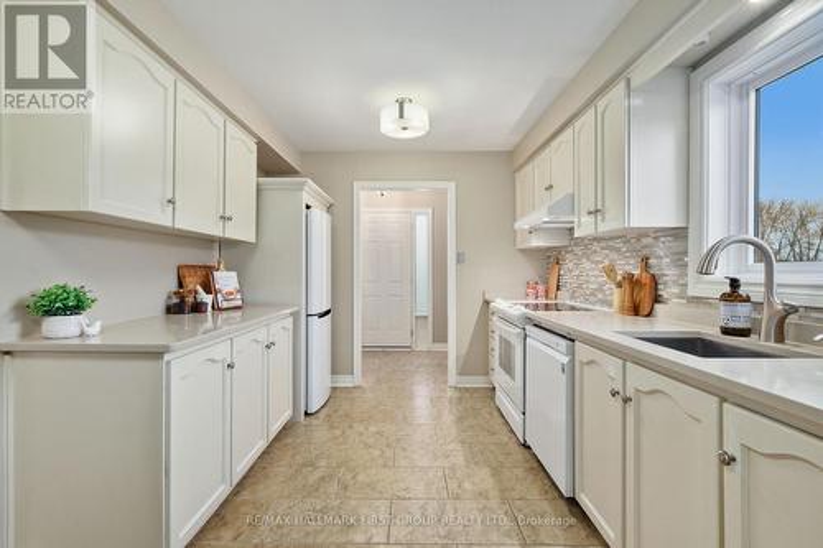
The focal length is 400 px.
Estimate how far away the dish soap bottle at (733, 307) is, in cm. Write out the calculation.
Edge pixels: (735, 277), (735, 336)
Real size ≈ 21.6 cm
Size in the image = 336 - 277 = 59 px
Distance from the camera = focal length * real size / size in the image = 400 * 21.6 / 59 = 146.4 cm
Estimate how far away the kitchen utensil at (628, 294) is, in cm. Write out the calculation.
Edge pixels: (627, 272), (626, 315)
Real size ≈ 25.0 cm
Size in the image = sqrt((627 - 626)^2 + (315 - 272)^2) = 43 px
Distance from the camera = focal length * real size / size in the image = 400 * 25.0 / 43 = 232.6 cm
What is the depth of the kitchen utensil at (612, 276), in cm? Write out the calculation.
Edge pixels: (606, 263), (618, 287)
Real size ≈ 17.1 cm
Size in the image = sqrt((618 - 606)^2 + (287 - 263)^2) = 27 px
Distance from the camera = focal length * real size / size in the image = 400 * 17.1 / 27 = 253.3 cm
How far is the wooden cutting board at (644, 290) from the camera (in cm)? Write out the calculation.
Edge pixels: (645, 255), (645, 317)
Real size ≈ 34.0 cm
Size in the image = 317 - 255 = 62 px
Distance from the camera = focal length * real size / size in the image = 400 * 34.0 / 62 = 219.4 cm
